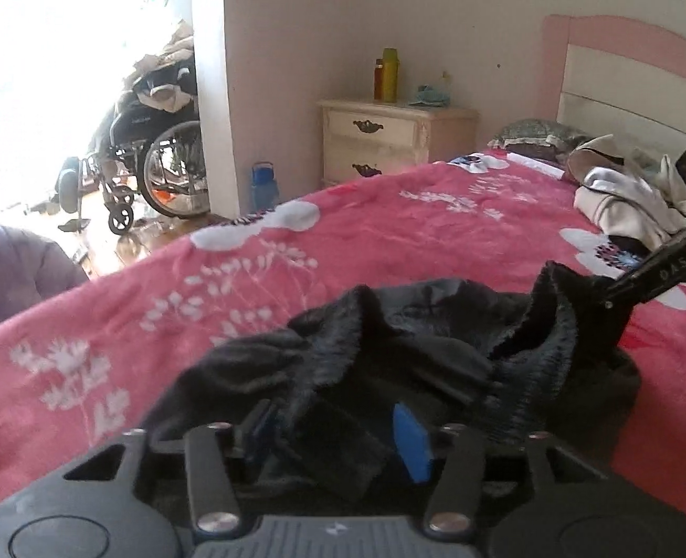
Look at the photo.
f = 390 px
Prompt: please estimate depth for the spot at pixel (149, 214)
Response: About 186 centimetres.

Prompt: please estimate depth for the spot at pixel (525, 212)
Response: About 62 centimetres.

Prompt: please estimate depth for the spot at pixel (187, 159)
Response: About 174 centimetres.

